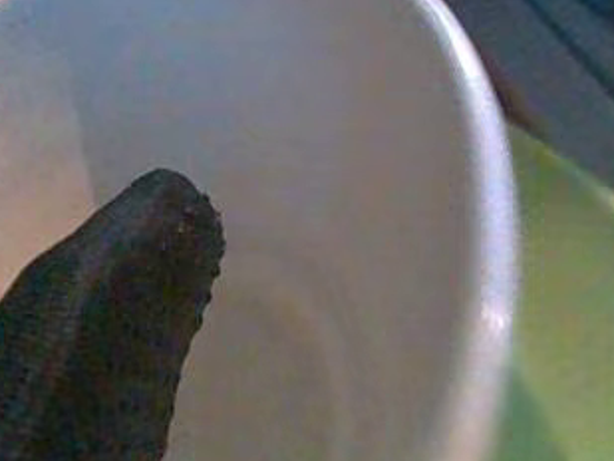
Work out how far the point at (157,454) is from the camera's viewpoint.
88 mm
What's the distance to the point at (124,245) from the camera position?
84 mm
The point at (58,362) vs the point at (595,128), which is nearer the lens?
The point at (58,362)
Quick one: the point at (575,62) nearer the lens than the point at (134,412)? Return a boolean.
False
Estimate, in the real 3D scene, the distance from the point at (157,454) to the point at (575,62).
152 mm
